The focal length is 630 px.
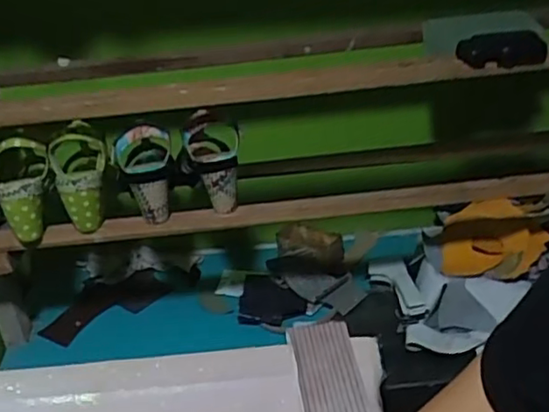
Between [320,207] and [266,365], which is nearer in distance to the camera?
[266,365]

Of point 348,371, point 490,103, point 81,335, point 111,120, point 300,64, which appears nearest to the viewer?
point 348,371

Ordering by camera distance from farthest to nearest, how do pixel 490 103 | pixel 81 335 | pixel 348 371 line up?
pixel 490 103, pixel 81 335, pixel 348 371

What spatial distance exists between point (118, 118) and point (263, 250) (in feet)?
1.73

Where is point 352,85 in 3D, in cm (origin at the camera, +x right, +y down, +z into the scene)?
(10.6, -16.5, 86.5)

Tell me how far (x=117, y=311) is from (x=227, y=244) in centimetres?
28.1

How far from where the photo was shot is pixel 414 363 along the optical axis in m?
0.97

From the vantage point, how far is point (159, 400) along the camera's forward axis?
75.8cm

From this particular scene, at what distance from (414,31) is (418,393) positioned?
21.97 inches

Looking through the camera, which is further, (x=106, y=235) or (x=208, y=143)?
(x=208, y=143)

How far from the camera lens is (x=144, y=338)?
109.2cm

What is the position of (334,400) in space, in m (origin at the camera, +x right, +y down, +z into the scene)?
(0.071, 0.231, 0.747)

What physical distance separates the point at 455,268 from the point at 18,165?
0.74 metres

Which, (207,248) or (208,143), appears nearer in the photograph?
(208,143)

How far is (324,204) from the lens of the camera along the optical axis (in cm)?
94.7

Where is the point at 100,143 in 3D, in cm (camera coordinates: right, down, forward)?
(-25.3, -9.1, 90.4)

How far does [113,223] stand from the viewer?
0.91 m

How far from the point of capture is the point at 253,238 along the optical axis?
1308mm

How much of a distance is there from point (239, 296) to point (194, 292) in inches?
4.33

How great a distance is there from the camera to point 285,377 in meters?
0.77

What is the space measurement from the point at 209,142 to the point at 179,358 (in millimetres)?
387

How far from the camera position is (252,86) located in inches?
33.22

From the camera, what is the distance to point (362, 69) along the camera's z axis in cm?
86.8
